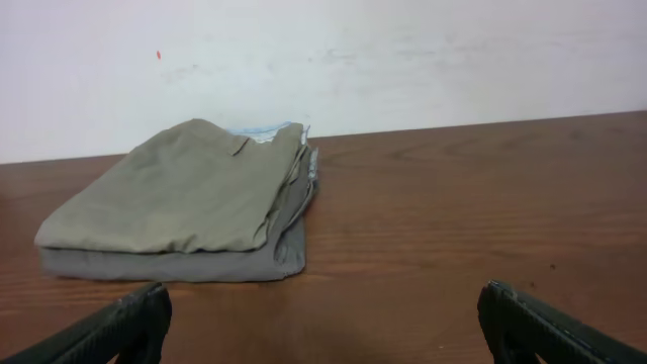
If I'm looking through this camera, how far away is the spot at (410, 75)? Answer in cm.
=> 58.2 cm
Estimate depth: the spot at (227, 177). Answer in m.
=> 0.393 m
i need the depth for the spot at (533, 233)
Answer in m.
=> 0.363 m
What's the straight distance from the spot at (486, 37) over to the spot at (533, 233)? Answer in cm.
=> 36.8 cm
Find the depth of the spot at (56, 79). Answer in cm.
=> 52.7 cm
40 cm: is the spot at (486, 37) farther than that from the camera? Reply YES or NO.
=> YES
